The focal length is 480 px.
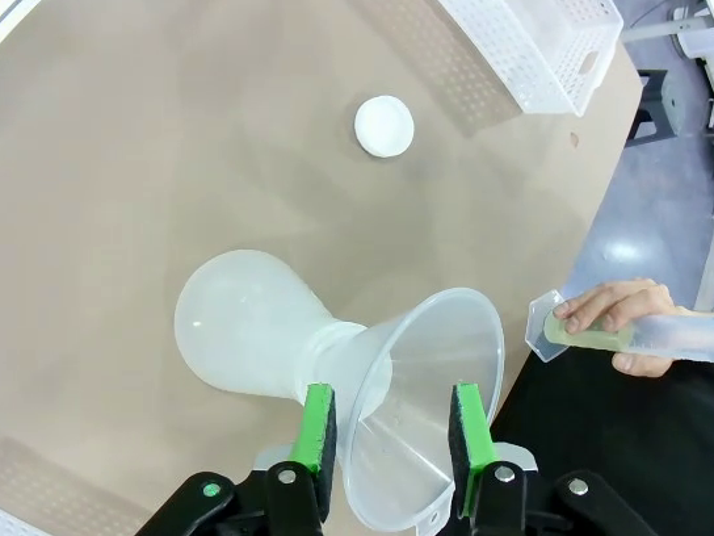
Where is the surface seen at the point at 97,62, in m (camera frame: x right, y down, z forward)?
(-0.185, -0.148, 0.284)

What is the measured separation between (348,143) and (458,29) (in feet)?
0.62

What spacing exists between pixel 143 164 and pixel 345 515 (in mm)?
354

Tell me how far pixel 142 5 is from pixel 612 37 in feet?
1.66

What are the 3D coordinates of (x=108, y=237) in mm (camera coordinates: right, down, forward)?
(-172, -23, 299)

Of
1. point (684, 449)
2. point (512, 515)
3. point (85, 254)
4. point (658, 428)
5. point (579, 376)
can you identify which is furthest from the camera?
point (579, 376)

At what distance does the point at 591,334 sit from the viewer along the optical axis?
374mm

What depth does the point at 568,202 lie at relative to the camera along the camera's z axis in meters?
0.55

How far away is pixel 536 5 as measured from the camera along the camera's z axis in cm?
50.8

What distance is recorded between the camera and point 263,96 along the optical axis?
35.1cm

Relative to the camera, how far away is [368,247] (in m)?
0.41

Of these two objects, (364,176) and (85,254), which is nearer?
(85,254)

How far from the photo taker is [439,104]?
437 millimetres

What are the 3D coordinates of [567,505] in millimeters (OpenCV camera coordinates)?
(46, 51, 88)

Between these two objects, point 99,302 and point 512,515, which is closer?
point 512,515

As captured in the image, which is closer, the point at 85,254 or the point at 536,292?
the point at 85,254

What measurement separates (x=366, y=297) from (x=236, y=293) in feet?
0.39

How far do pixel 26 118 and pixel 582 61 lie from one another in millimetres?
557

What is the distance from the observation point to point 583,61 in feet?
1.59

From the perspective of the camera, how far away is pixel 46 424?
277 millimetres

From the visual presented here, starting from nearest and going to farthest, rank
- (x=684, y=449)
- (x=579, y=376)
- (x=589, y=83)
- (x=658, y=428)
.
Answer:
(x=684, y=449) < (x=658, y=428) < (x=589, y=83) < (x=579, y=376)

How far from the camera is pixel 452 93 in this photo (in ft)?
1.46

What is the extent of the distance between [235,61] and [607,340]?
37.5 cm
